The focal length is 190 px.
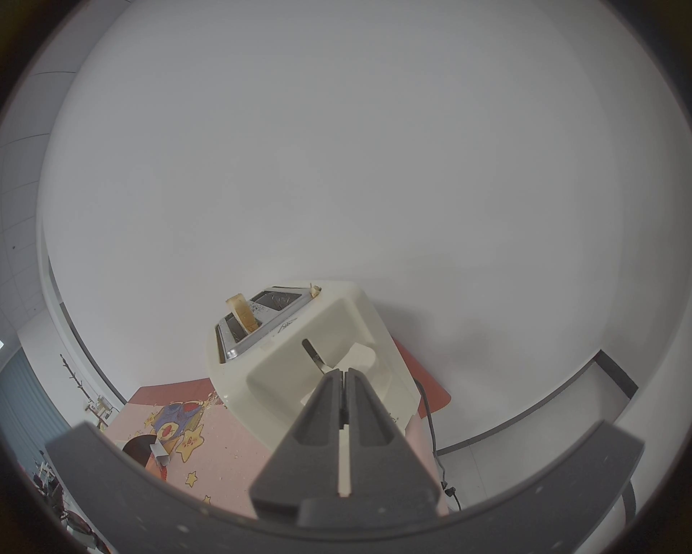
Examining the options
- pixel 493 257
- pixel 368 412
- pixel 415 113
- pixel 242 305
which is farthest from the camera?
pixel 493 257

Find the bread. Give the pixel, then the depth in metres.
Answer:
(242,313), 0.139 metres

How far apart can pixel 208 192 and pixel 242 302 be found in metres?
0.232

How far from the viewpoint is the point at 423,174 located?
0.225m

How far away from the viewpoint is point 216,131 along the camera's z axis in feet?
0.686

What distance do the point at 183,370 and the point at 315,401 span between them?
0.631 m

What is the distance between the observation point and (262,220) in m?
0.258

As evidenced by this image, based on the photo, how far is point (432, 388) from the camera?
339 mm

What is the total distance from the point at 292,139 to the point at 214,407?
50.3 centimetres

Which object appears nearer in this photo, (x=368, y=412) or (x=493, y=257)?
(x=368, y=412)

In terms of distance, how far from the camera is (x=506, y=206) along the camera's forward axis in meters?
0.226

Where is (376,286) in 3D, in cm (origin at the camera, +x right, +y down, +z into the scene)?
(4.8, 1.6, 29.1)

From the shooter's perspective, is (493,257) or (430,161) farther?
(493,257)

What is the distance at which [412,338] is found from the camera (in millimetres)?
323

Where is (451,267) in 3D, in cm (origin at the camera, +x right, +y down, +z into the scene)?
(16.6, -1.5, 27.3)

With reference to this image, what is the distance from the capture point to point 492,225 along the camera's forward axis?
0.240 metres

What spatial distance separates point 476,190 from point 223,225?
0.391 metres

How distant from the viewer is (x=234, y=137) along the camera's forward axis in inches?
8.43
